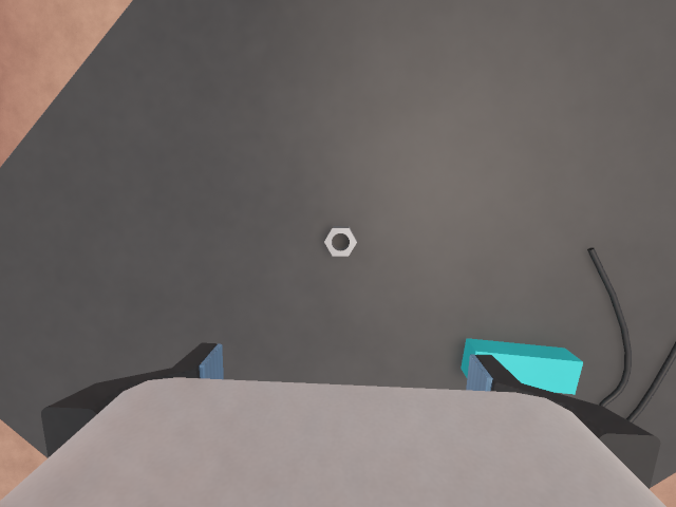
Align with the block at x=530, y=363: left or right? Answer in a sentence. To line up with the block at x=530, y=363, the gripper must shift right.
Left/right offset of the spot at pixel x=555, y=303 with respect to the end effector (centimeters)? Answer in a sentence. Measured left/right from the fingertips, the spot at pixel x=555, y=303 sits 24.8 cm to the right.
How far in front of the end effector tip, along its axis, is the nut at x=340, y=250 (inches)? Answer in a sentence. The along-axis distance from the fingertips to the nut at x=340, y=250 works out to 9.8 in.
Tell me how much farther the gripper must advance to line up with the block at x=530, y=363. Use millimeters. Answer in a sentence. The fingertips would draw even with the block at x=530, y=363 after a forward move of 232 mm.
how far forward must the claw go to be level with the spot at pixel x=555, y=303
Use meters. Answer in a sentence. Counting only the direction the gripper points, the spot at pixel x=555, y=303 is ahead of the jaw tips by 0.264 m.
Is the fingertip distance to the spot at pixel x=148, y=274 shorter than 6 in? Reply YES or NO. NO.
